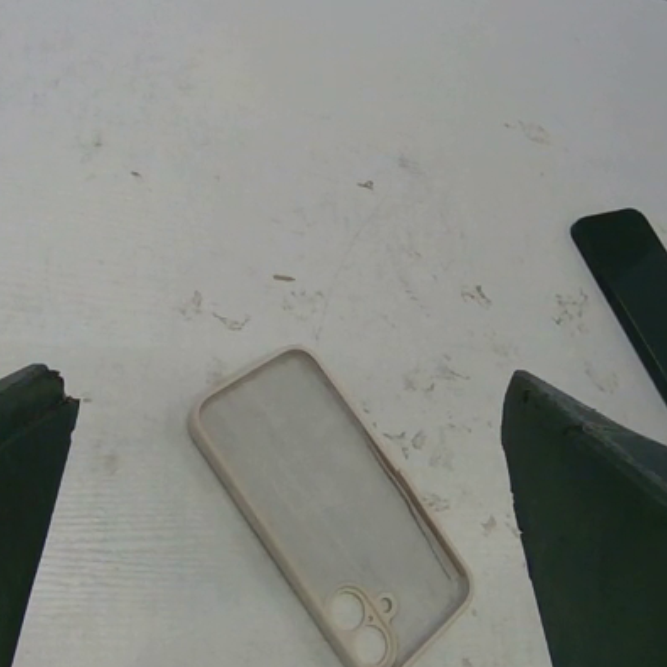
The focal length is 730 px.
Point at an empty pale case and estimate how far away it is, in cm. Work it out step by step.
Pixel: (319, 519)
Opposite edges: (241, 373), (425, 646)
Size in the image = sqrt((425 - 241)^2 + (646 - 373)^2) = 329 px
Actual size: about 15.3 cm
Distance = focal length * actual size / size in the image = 730 * 15.3 / 329 = 33.9 cm
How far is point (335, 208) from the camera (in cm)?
43.1
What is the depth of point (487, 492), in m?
0.382
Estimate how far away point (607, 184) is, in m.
0.530
